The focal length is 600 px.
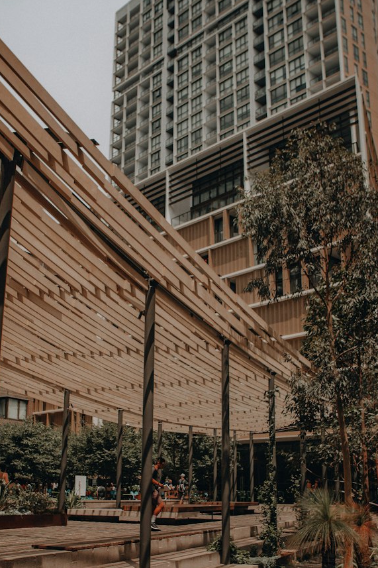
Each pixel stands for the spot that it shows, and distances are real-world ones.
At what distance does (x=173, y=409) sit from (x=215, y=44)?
63907 mm

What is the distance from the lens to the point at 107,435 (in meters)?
37.2

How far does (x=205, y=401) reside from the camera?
15992 millimetres

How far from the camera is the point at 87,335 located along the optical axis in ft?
32.5

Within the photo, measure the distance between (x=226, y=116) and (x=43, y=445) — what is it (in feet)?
144

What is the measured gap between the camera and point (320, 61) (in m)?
58.2

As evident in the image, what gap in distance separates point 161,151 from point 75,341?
229 ft

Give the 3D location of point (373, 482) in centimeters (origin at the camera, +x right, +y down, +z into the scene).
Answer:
(856, 925, 2816)

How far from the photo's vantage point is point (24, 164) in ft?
17.1

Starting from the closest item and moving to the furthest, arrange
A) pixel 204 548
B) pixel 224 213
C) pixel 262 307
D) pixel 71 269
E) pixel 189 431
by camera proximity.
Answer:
pixel 71 269 < pixel 204 548 < pixel 189 431 < pixel 262 307 < pixel 224 213

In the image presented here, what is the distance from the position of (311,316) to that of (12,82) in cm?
925

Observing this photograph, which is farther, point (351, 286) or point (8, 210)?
point (351, 286)

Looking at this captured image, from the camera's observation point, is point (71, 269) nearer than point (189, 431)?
Yes

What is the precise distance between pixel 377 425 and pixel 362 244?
20.0 feet

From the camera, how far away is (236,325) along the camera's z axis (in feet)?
30.8

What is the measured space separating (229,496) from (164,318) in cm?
299

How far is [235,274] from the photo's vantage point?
41347 mm

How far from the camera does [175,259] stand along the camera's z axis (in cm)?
729

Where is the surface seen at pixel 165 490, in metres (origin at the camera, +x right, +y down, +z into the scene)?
(-1.10, 9.80, 28.17)

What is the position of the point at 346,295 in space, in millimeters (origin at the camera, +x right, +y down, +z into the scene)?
(3060, 245, 11996)

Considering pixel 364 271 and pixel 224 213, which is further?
pixel 224 213

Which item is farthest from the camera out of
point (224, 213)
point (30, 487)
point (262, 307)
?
point (224, 213)

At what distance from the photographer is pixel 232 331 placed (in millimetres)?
9856
